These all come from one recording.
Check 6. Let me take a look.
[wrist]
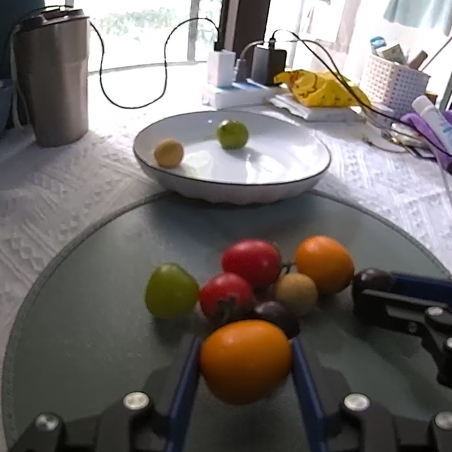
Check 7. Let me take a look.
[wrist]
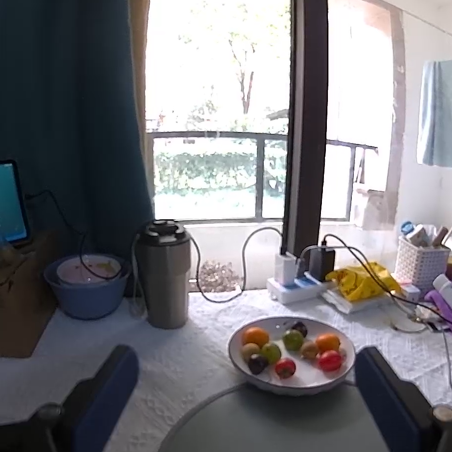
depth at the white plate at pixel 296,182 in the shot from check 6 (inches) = 8
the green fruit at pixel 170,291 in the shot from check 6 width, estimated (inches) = 1
